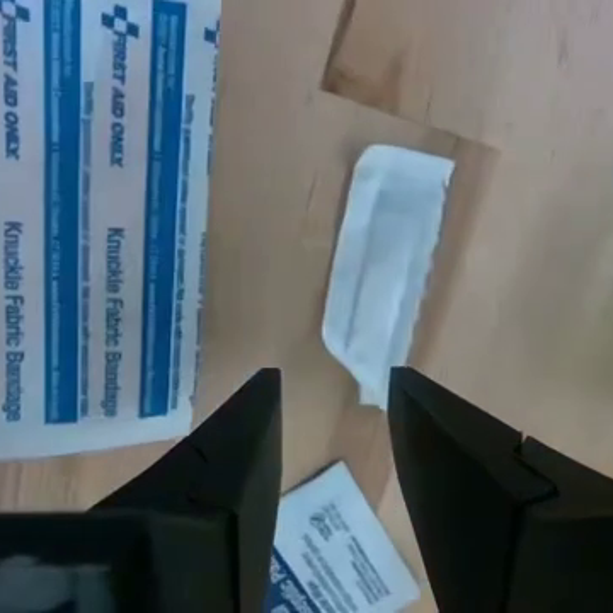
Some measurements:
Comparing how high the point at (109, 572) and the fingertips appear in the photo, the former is lower.
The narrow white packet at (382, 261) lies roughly 3 cm from the fingertips.
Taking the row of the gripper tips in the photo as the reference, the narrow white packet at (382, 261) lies above it.
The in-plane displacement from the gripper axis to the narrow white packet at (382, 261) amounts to 1 cm to the right and 2 cm up.
